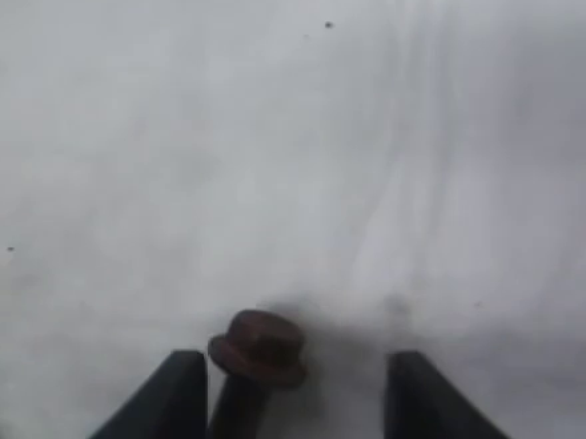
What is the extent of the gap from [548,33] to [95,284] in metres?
0.11

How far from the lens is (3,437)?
15.4cm

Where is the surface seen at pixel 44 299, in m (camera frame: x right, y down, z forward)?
(-0.058, 0.019, 0.153)

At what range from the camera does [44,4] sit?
0.500ft

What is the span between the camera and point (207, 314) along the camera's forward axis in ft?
0.48

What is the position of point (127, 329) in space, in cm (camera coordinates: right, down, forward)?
(-3.8, 2.5, 15.0)

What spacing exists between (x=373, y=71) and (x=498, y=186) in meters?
0.04

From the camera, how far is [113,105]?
0.15m

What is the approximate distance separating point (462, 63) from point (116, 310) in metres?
0.10

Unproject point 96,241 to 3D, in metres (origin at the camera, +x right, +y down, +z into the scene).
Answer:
(-0.045, 0.005, 0.151)

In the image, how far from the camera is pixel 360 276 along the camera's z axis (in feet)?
0.47

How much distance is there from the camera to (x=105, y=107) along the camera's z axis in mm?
151

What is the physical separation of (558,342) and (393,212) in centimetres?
4.4

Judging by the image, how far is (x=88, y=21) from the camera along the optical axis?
5.95 inches

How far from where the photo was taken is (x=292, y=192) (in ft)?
0.48

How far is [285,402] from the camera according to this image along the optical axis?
145 mm

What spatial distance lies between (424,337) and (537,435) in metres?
0.03

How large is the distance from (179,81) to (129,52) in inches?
0.53
